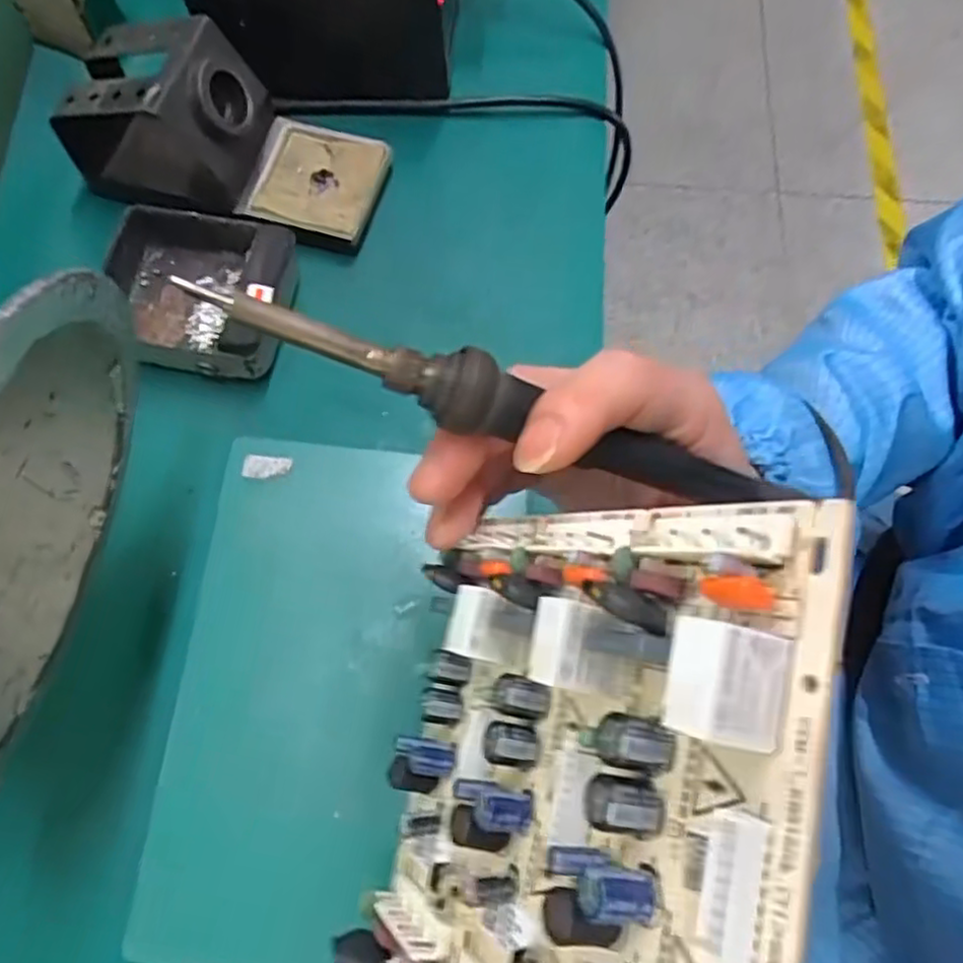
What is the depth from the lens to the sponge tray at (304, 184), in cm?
39.6
